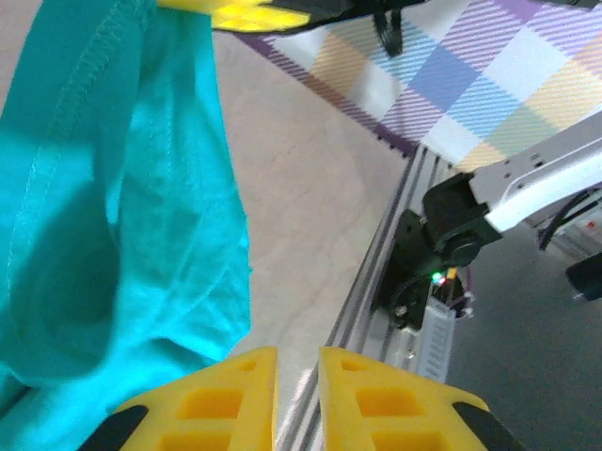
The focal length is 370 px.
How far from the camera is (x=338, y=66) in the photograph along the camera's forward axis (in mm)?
708

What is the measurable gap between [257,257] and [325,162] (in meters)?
0.224

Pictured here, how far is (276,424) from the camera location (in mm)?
336

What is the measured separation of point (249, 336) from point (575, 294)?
0.620 m

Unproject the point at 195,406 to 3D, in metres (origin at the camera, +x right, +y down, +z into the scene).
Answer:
(-0.019, 0.034, 0.070)

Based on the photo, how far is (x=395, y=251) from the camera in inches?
20.02

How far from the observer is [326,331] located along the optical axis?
16.22 inches

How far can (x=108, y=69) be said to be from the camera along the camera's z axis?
0.102 metres

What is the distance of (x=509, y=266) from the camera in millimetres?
622

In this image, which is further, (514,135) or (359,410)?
(514,135)

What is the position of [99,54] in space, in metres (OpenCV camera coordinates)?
(-0.054, -0.047, 0.101)

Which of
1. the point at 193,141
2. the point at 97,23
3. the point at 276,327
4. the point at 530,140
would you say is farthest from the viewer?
the point at 530,140

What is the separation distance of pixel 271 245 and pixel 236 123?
0.679 ft

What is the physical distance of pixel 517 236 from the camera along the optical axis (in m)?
0.683

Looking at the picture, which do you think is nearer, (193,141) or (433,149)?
(193,141)

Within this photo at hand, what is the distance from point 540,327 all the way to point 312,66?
1.999ft

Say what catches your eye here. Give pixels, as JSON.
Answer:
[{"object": "teal cloth", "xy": [113, 207]}]

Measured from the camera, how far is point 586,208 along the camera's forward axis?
0.644 m
